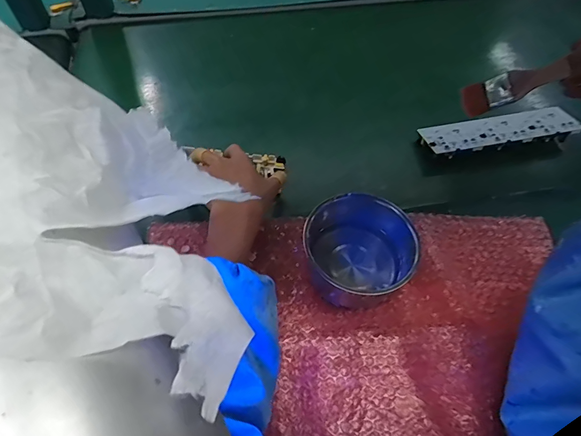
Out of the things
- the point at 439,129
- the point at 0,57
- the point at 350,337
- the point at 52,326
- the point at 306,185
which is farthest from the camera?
the point at 306,185

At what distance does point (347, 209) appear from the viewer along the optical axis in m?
0.462

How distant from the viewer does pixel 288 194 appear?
2.335 feet

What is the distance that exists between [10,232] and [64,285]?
0.097ft

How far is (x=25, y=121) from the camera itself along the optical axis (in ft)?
0.634

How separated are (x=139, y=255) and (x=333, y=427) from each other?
30.6 cm

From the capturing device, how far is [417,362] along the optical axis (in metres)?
0.409

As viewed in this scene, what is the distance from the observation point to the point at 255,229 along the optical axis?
0.402 m

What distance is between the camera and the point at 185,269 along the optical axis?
0.160m

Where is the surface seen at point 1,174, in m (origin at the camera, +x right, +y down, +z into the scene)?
(-0.129, -0.019, 0.169)

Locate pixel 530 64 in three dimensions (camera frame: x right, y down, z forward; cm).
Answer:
(58.2, -37.4, 98.1)

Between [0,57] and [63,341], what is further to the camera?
[0,57]

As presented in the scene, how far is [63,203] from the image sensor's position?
0.169 m

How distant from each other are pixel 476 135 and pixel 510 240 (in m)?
0.186

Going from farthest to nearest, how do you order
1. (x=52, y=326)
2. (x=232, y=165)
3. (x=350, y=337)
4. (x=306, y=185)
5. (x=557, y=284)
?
(x=306, y=185)
(x=232, y=165)
(x=350, y=337)
(x=557, y=284)
(x=52, y=326)

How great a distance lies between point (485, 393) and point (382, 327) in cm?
11.4

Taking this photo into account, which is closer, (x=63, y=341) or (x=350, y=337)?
(x=63, y=341)

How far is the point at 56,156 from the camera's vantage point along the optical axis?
19.1 centimetres

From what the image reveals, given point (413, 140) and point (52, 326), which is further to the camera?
point (413, 140)

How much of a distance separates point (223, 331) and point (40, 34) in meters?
0.826

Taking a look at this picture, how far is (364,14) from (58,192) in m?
0.681

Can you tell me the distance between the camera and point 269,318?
373 mm

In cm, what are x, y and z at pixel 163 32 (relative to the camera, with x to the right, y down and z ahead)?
(-25.4, -37.0, 77.3)
